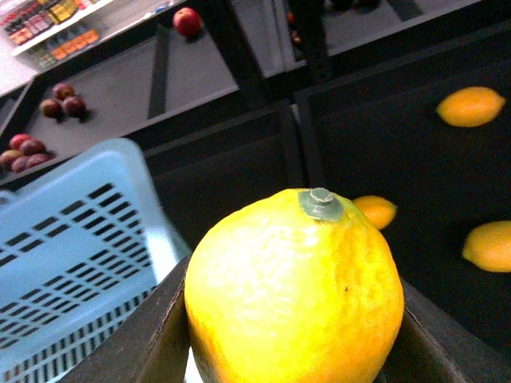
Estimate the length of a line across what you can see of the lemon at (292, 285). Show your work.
True span ≈ 5.1 cm
Edge pixels: (185, 285), (402, 285)
Span in the image = 402 - 185 = 217 px
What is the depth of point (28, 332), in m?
0.406
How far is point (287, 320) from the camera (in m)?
0.062
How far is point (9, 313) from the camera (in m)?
0.364
